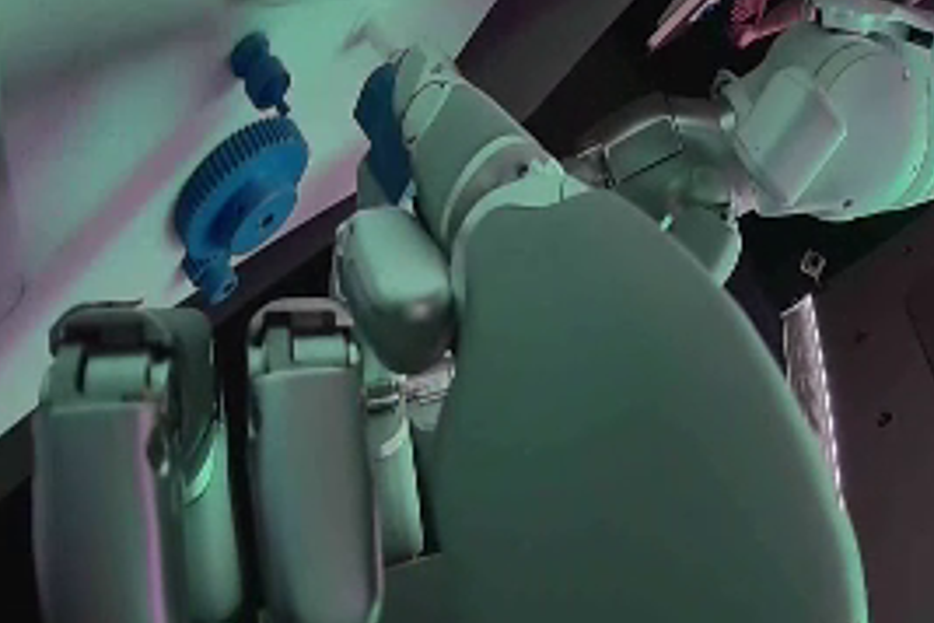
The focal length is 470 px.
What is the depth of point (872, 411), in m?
1.719
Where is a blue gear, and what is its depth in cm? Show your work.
Location: (239, 194)
Edge pixels: (186, 264), (293, 126)
Size in the image = sqrt((293 - 186)^2 + (264 - 126)^2) = 175 px
Real size: about 6.3 cm
Depth = focal length * real size / size in the image = 470 * 6.3 / 175 = 16.9 cm
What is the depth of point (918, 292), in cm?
194.8
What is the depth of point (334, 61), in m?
0.169
